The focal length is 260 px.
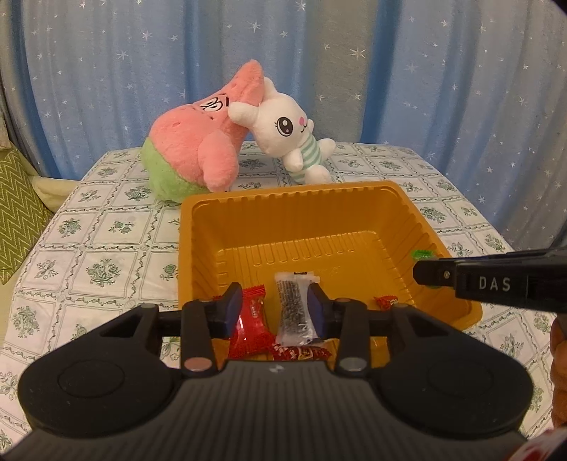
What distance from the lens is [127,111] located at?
660 mm

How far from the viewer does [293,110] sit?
373mm

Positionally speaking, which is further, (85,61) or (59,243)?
(85,61)

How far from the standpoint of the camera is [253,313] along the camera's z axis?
0.730ft

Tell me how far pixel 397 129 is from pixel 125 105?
31.39 inches

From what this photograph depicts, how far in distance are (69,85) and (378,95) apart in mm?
1009

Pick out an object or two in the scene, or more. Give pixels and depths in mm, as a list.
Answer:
- tray (284, 199): 295 mm
- seed packet (294, 312): 225 mm

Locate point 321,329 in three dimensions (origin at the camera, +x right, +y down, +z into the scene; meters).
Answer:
(0.018, 0.041, 0.098)

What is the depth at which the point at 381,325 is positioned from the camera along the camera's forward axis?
87 millimetres

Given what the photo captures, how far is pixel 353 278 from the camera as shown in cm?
29.2

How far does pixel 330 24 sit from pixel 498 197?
0.743 metres

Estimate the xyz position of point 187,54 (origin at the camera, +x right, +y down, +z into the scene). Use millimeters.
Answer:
(-246, -475, 597)

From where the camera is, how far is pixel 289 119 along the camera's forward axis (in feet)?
1.188

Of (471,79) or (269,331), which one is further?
(471,79)

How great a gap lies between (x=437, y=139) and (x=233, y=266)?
0.722 meters

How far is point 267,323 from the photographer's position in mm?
241

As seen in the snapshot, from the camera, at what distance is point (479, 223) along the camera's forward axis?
1.266 feet

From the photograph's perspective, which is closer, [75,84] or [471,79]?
[471,79]
